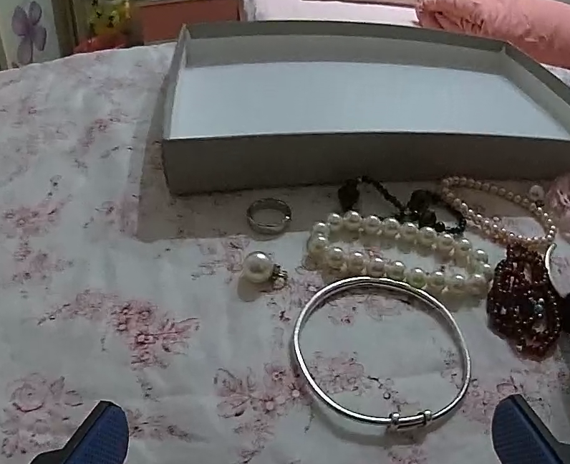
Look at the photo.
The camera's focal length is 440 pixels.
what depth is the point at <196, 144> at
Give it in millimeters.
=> Looks like 211 mm.
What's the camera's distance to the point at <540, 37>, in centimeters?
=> Close to 107.9 cm.
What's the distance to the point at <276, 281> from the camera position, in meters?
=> About 0.192 m from the camera.
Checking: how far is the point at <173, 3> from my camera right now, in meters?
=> About 1.732 m.
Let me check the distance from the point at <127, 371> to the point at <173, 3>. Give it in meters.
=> That's roughly 1.955 m.
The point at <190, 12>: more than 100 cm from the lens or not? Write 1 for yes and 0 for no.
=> 1
